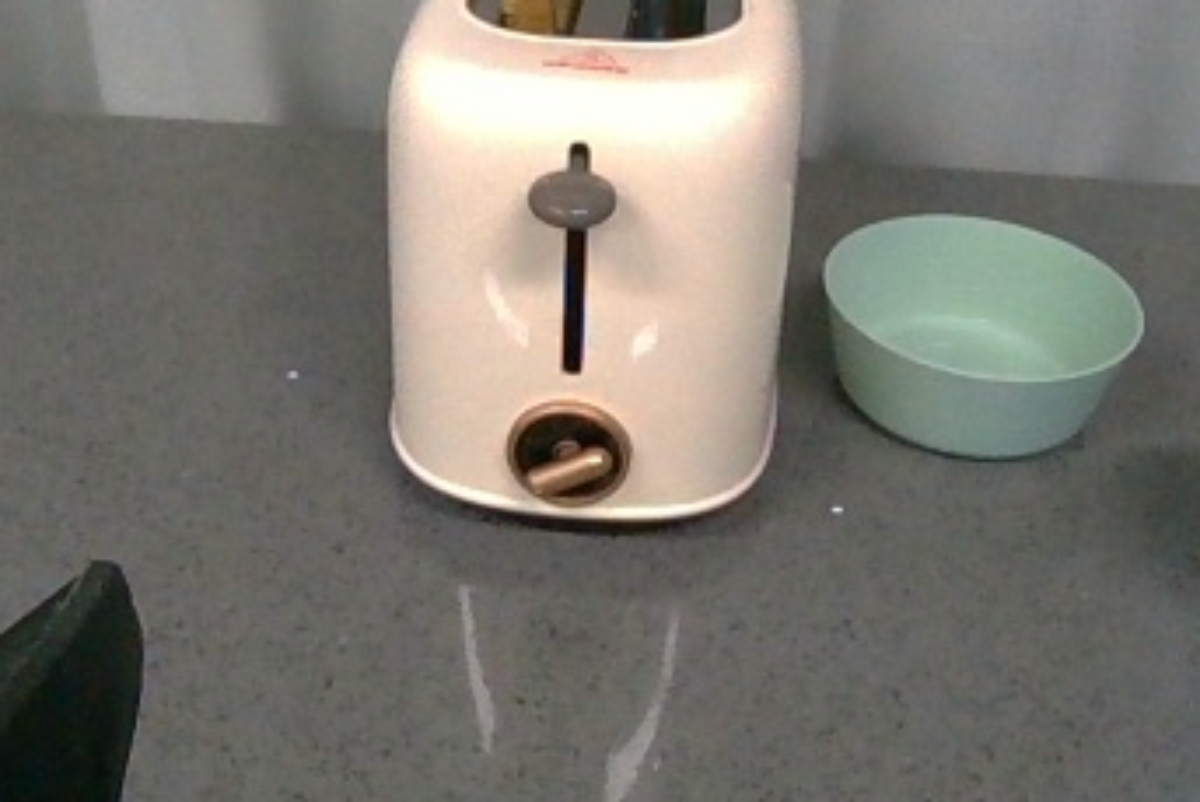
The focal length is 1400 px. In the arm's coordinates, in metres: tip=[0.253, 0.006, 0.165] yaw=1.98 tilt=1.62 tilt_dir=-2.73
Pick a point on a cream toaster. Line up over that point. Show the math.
Cream toaster: pixel (586, 225)
Spot straight below the gripper: below the image
Offset right in the image ≈ 0.002 m
Offset up in the image ≈ 0.271 m
Image right, in the arm's axes = (cos(yaw), sin(yaw)) = (cos(1.98), sin(1.98)) = (-0.398, 0.917)
Image up, in the arm's axes = (-sin(yaw), cos(yaw)) = (-0.917, -0.398)
Move = offset right · image right + offset up · image up = 0.002 · (-0.398, 0.917) + 0.271 · (-0.917, -0.398) = (-0.249, -0.106) m
New position = tip + move = (0.253, 0.006) + (-0.249, -0.106) = (0.004, -0.100) m
Distance to move = √((-0.249)² + (-0.106)²) = 0.271 m
Lined up to begin with (within 0.02 m)? 0.271 ≥ 0.02, so no
